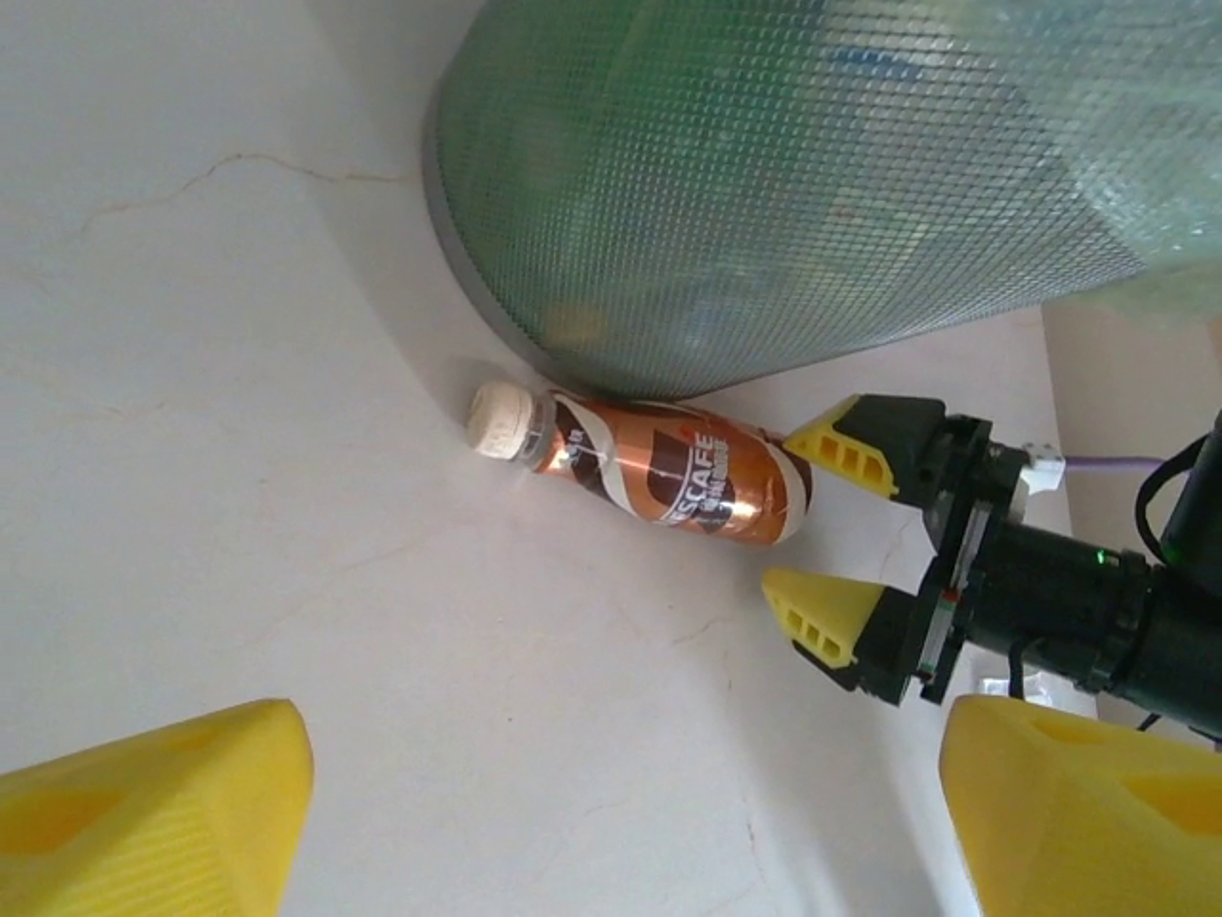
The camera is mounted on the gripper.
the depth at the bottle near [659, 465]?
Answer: Depth: 32.9 cm.
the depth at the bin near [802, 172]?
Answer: Depth: 20.6 cm.
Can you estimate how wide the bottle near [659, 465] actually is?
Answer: Somewhere near 5.1 cm.
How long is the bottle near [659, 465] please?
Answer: It comes to about 16.5 cm.
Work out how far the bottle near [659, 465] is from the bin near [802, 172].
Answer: About 15.1 cm apart.
